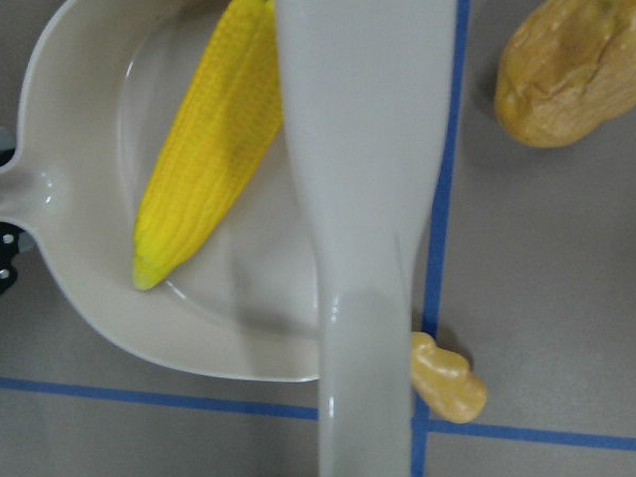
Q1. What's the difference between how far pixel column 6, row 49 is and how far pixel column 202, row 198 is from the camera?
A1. Approximately 48 millimetres.

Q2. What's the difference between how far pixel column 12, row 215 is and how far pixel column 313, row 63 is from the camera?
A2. Approximately 144 millimetres.

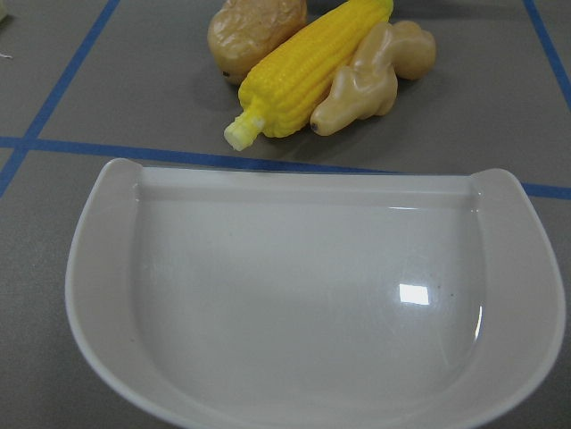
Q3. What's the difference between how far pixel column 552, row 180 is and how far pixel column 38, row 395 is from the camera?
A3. Approximately 80 millimetres.

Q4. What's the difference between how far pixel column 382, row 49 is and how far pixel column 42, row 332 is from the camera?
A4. Approximately 72 millimetres.

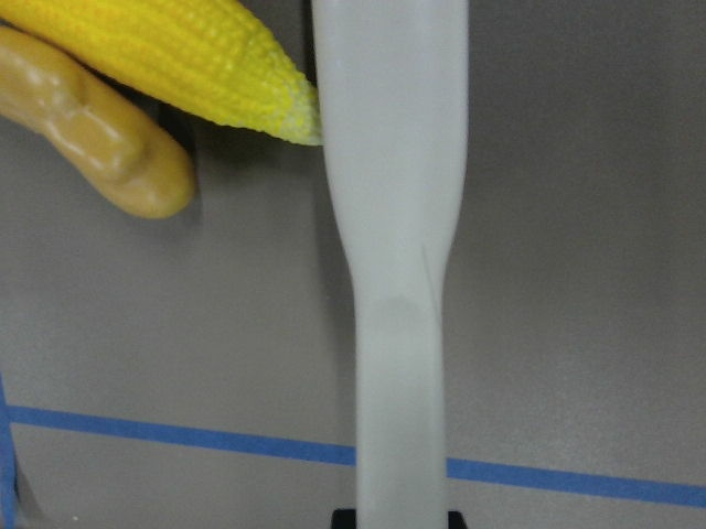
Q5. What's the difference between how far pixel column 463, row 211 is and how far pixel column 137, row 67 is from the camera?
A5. Approximately 32 millimetres.

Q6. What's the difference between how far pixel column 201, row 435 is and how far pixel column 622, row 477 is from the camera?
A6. Approximately 33 millimetres.

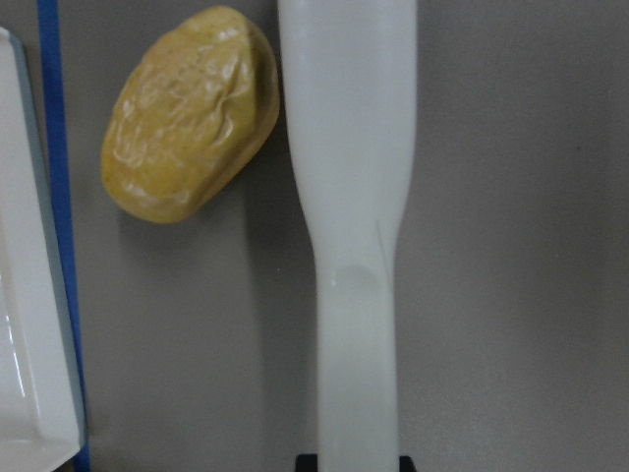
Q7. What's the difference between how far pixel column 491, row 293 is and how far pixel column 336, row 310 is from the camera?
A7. Approximately 119 millimetres.

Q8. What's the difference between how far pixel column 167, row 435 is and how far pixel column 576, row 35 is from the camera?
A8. Approximately 44 millimetres.

